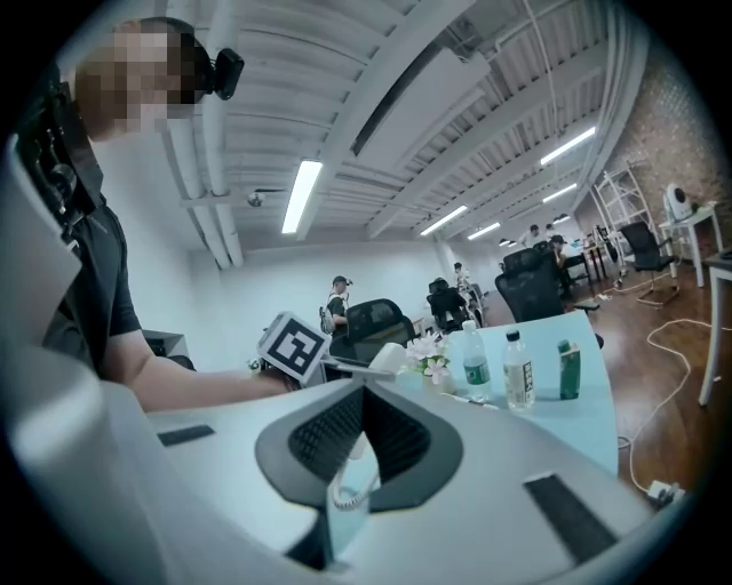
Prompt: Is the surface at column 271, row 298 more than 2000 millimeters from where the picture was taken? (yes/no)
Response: Yes

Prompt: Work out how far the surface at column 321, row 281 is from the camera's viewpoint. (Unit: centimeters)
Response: 317.1 centimeters

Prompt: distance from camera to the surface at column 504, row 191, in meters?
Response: 3.574 meters

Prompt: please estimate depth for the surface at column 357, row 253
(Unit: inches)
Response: 143.6 inches

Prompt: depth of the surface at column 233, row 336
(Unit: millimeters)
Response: 2320 millimeters

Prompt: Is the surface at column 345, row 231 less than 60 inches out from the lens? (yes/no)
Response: No

